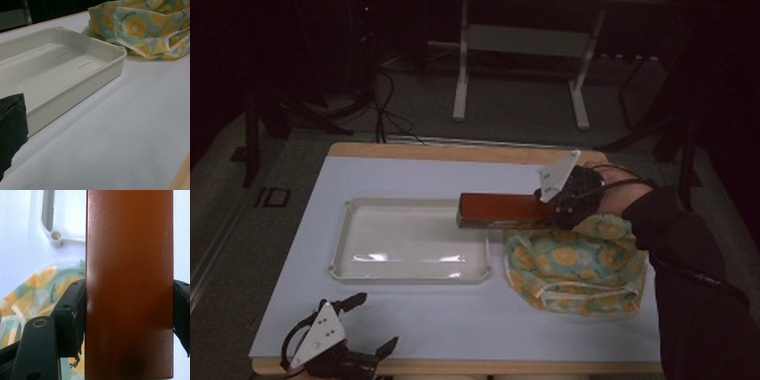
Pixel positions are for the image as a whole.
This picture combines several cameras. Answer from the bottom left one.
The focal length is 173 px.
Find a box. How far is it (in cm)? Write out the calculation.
Pixel: (130, 285)
Endpoints: (86, 285), (173, 285)
Size in the image = 173 - 86 = 87 px
Real size ≈ 4.5 cm
Depth = focal length · real size / size in the image = 173 · 4.5 / 87 = 8.9 cm
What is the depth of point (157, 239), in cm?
9.1
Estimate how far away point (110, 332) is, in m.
0.09
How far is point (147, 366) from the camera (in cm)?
8.8
